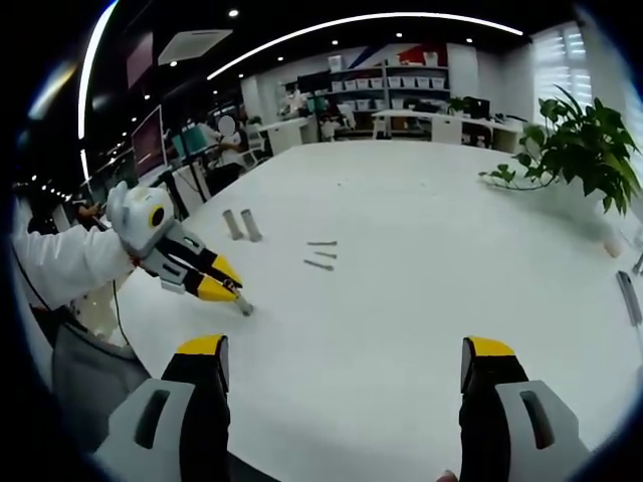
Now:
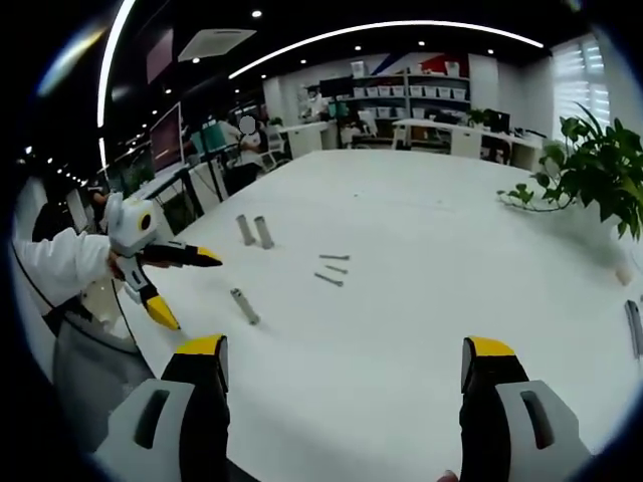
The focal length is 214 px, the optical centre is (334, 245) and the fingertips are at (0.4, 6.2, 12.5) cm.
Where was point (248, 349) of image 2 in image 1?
[244, 341]
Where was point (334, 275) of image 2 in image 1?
[323, 260]
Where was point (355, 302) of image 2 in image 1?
[346, 286]
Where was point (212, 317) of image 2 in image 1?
[206, 312]
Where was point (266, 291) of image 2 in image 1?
[258, 282]
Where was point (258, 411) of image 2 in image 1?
[260, 412]
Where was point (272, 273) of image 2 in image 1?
[262, 264]
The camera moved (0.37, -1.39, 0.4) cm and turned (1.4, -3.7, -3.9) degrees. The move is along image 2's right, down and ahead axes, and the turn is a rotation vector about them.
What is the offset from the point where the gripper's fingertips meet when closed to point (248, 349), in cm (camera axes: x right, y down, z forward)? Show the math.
Match in image 1: (244, 341)
Lens distortion: too large to triangulate
Estimated depth ≈ 23.4 cm
Right of the camera ≈ -11.0 cm
Down from the camera ≈ 13.3 cm
From the fingertips = (right, down, depth) - fingertips = (-11.0, 13.3, 23.4) - (0.4, 6.2, 12.5) = (-11.4, 7.1, 10.9) cm
Between the fingers? no
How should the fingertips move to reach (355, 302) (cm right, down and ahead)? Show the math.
Match in image 1: (346, 286)
Lens distortion: too large to triangulate
Estimated depth ≈ 28.0 cm
Right of the camera ≈ 2.8 cm
Down from the camera ≈ 7.7 cm
From the fingertips = (right, down, depth) - fingertips = (2.8, 7.7, 28.0) - (0.4, 6.2, 12.5) = (2.4, 1.5, 15.5) cm
Between the fingers? no
